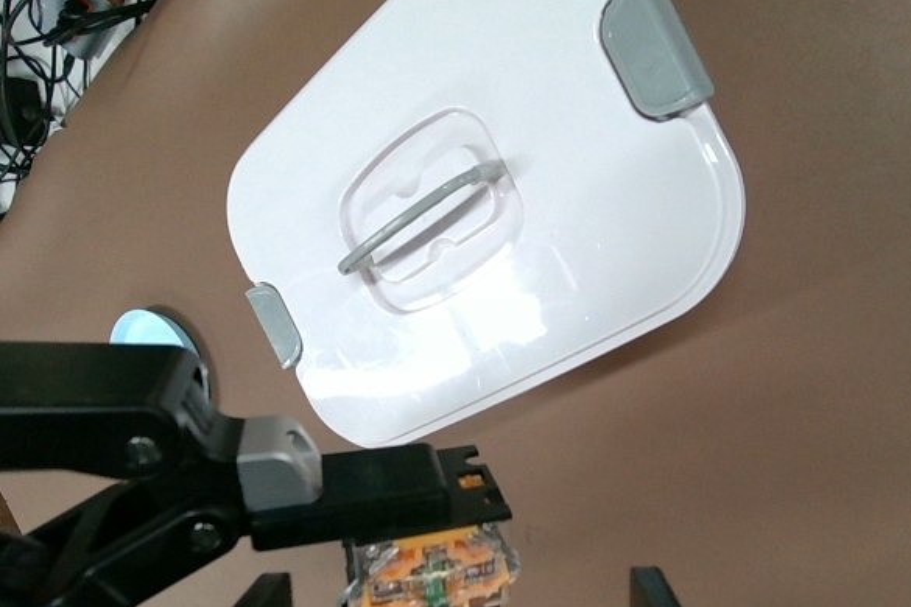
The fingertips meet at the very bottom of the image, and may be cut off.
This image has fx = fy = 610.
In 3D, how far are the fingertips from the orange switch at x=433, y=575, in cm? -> Approx. 1.2 cm.
